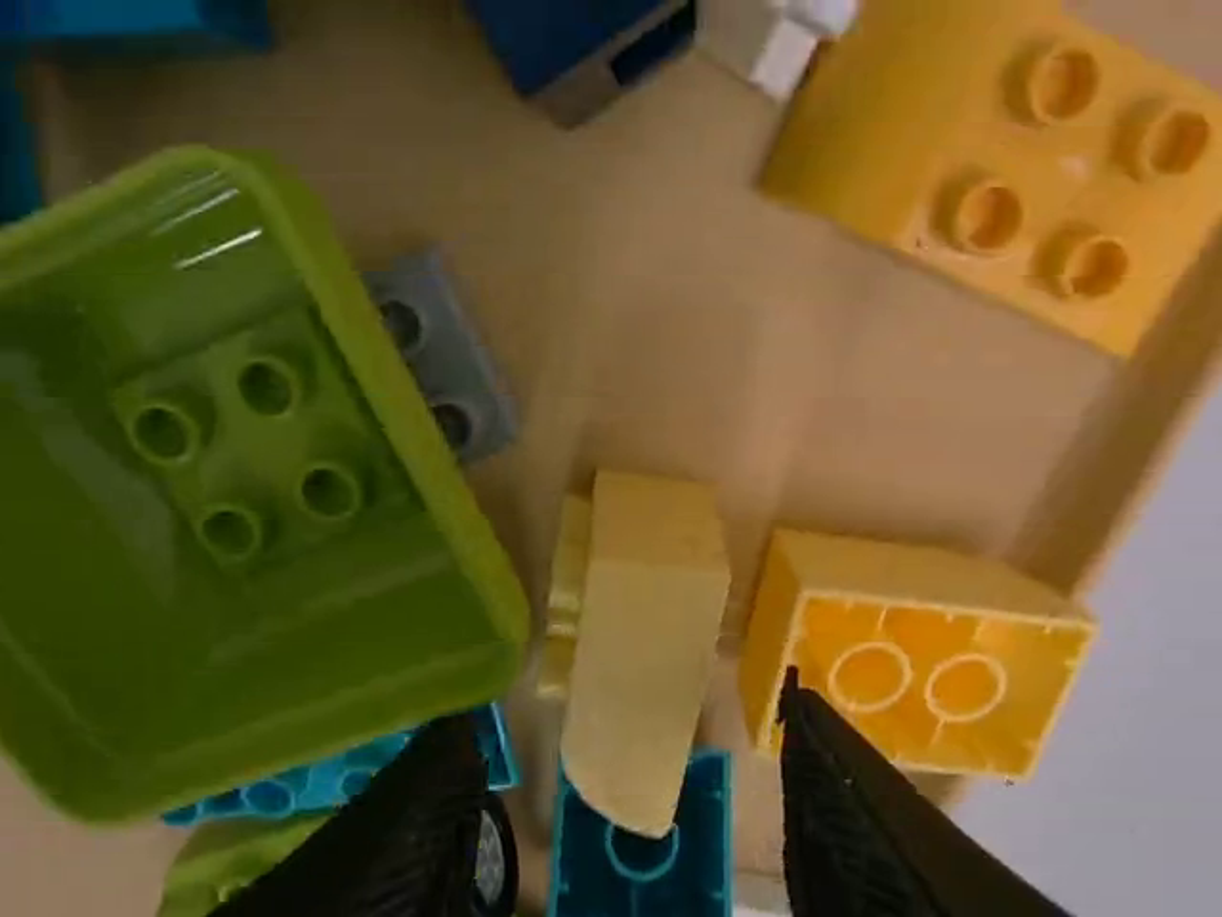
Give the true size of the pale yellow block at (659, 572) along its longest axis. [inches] 2.2
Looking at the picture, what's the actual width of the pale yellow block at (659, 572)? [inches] 0.8
